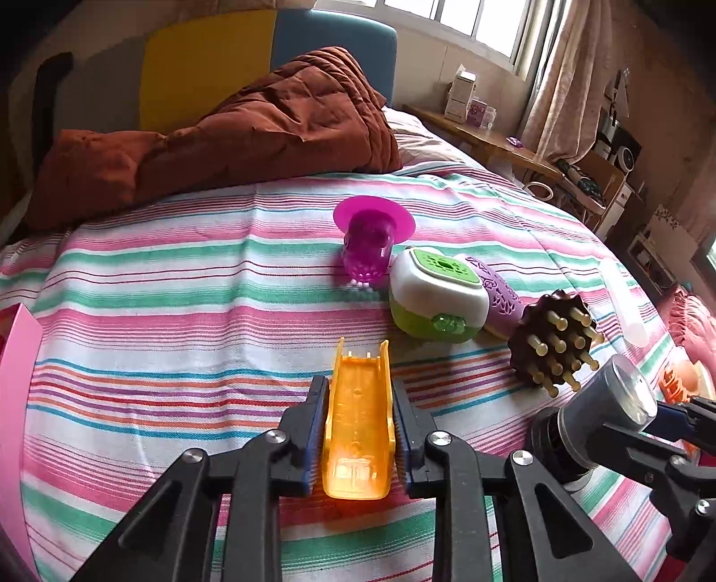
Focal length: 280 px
Could you estimate how far the surface at x=367, y=534 is from the camera?
Answer: 8 cm
between the surface at x=403, y=199 and the surface at x=405, y=314 which is further from camera
Answer: the surface at x=403, y=199
Who's farther from the camera here, the surface at x=239, y=186 or the surface at x=150, y=224?
Answer: the surface at x=239, y=186
what is distance of the surface at x=344, y=508 to the camera
Answer: 9 cm
the depth at the surface at x=550, y=351?
Answer: 12 cm
